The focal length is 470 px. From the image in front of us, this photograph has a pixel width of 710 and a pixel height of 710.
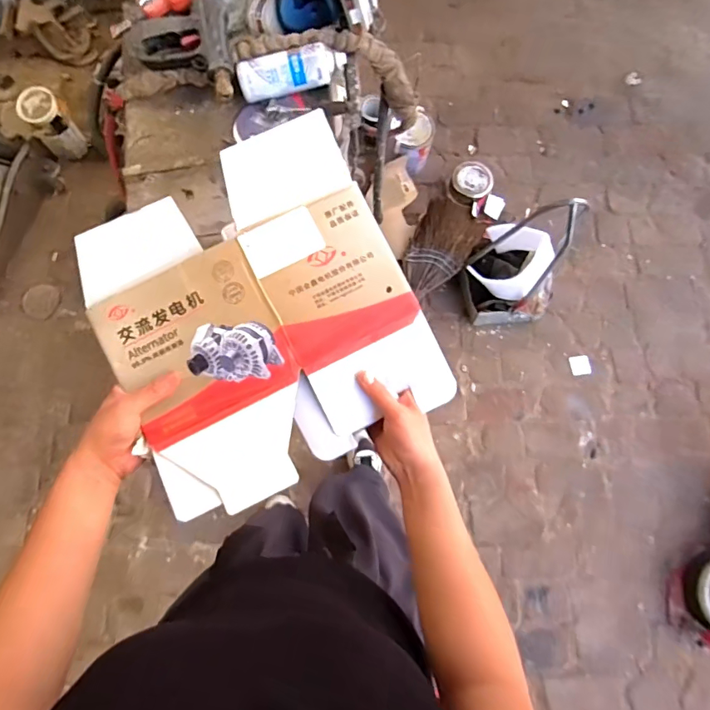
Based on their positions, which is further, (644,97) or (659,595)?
(644,97)

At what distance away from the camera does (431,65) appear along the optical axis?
1.767 m

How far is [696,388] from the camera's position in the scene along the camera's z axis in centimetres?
151.3

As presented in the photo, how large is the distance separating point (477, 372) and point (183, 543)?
3.418ft

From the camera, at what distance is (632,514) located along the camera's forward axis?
1.446 metres

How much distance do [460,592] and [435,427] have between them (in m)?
1.074

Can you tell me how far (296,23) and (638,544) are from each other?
1.618 meters

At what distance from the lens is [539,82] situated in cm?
172.5

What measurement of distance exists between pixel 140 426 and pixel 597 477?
1401 mm

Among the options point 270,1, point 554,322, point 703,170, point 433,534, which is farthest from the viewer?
point 703,170

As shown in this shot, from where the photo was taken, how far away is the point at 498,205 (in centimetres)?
158.5

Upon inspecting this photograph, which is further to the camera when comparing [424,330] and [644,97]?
[644,97]

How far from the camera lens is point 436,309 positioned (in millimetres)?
1558

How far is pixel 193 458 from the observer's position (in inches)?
18.97

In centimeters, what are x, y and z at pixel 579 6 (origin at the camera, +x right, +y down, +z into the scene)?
(84.4, -130.9, 177.1)

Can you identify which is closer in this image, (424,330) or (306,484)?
(424,330)

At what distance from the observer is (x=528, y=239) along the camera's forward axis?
1.419 m

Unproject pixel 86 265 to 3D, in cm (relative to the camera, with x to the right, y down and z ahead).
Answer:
(-28.3, -9.4, 49.7)

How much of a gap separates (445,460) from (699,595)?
774 millimetres

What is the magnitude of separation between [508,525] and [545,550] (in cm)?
14.1

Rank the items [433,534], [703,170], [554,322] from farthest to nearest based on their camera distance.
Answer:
[703,170] → [554,322] → [433,534]

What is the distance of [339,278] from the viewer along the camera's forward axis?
0.504 metres

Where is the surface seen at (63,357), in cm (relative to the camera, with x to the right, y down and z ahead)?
(-88.7, 0.6, 143.7)
